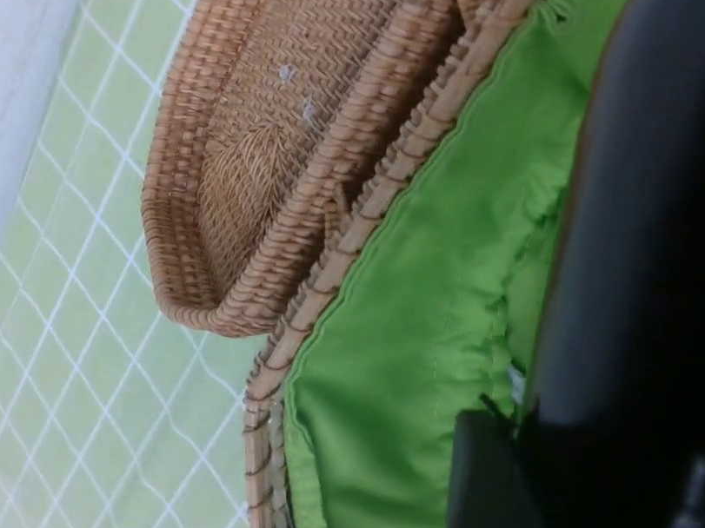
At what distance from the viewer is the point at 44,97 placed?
53.0 cm

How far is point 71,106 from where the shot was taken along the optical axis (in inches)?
20.01

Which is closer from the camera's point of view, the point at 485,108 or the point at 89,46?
the point at 485,108

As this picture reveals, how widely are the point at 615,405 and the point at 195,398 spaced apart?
1.280ft

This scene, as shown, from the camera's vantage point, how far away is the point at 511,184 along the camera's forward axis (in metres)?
0.23

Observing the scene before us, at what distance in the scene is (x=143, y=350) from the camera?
18.58 inches

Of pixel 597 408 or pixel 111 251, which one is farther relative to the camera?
pixel 111 251

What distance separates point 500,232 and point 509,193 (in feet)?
0.05

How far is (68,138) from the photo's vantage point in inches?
20.18

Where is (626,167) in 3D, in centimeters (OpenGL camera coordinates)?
(2.6, 0.9, -7.5)

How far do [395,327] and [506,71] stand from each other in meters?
0.09

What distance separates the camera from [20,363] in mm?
563

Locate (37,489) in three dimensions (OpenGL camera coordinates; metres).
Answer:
(-0.223, -0.160, -0.553)

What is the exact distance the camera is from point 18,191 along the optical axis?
55.5 centimetres

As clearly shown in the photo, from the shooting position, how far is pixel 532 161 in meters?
0.23

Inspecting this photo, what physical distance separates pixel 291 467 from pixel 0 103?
1.259ft

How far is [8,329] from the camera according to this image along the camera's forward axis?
22.48 inches

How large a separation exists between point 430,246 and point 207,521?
27.6 centimetres

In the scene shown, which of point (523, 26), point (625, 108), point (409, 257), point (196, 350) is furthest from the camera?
point (196, 350)

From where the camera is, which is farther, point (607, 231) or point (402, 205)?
point (402, 205)

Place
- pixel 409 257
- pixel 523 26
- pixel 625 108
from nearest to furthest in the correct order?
pixel 625 108, pixel 523 26, pixel 409 257

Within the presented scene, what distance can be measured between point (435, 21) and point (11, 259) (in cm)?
45.0

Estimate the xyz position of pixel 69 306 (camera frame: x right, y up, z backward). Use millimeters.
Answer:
(-188, -28, -520)
